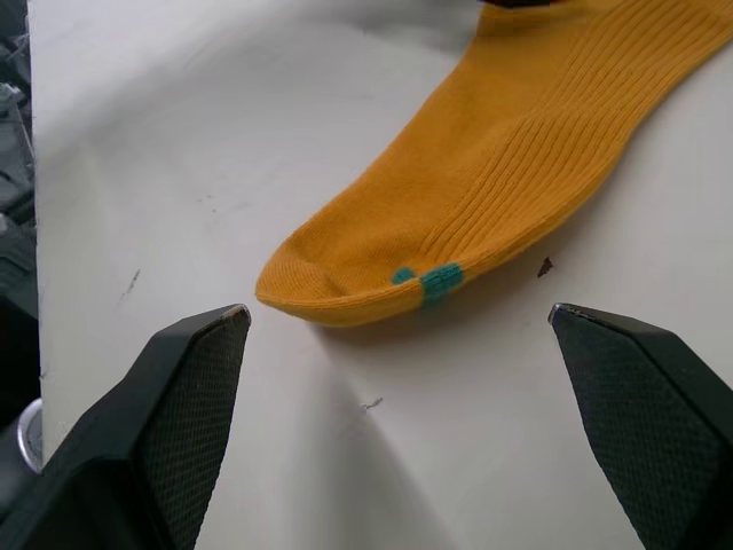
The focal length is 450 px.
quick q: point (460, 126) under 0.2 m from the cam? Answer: Yes.
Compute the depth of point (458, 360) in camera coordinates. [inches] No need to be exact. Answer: ~5 in.
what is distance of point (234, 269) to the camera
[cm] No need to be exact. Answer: ~16 cm.
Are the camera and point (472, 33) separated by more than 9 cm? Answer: Yes.
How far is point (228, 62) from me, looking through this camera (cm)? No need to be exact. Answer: ~25 cm.
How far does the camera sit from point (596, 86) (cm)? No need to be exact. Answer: ~15 cm.
